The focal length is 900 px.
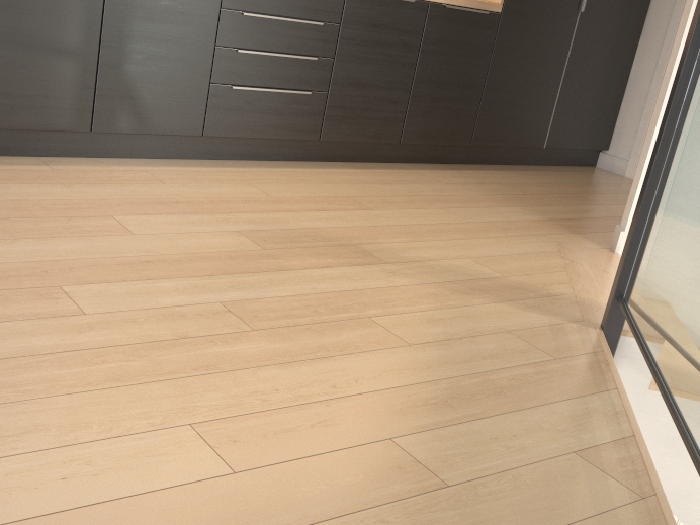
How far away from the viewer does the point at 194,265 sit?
2.61 m

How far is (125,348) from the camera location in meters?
2.02

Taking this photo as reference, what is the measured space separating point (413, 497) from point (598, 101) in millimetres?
4099

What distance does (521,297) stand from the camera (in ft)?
9.53

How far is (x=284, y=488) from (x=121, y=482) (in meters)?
0.29

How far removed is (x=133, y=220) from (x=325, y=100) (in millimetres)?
1467

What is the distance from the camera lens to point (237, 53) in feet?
12.2

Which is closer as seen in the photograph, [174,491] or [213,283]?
[174,491]

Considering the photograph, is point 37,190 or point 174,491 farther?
point 37,190

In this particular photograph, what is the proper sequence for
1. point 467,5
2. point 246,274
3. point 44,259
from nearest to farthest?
point 44,259, point 246,274, point 467,5

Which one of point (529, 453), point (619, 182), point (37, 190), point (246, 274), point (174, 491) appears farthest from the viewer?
point (619, 182)

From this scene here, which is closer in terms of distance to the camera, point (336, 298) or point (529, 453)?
point (529, 453)

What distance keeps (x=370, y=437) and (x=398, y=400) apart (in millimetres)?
202

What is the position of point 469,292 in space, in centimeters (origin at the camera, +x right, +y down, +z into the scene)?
(38, 10, 285)

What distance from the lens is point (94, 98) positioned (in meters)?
3.43

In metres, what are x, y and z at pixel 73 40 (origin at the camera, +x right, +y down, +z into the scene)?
(-1.03, -0.83, 3.29)

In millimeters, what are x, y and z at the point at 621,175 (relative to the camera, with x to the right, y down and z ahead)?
(1624, -522, 5463)

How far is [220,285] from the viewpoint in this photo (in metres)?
2.50

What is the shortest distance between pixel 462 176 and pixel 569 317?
1.85 metres

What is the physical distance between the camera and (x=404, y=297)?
2694 millimetres

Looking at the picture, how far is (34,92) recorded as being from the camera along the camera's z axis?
327 cm

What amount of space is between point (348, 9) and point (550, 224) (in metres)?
1.30

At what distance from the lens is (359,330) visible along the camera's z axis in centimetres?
239
